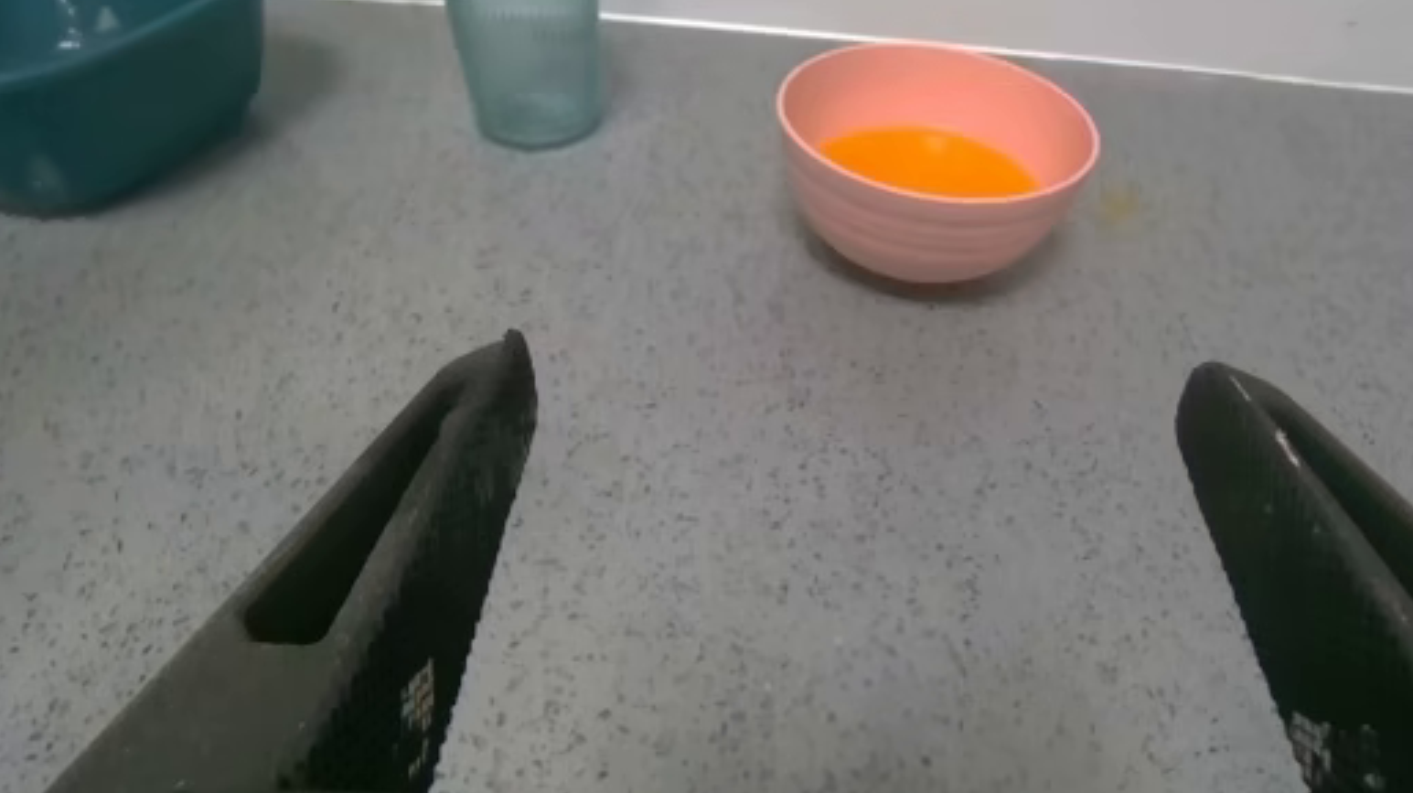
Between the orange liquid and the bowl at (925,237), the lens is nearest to the bowl.
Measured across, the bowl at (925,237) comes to 5.4 inches.
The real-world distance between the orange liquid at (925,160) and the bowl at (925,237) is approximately 4.1 inches.
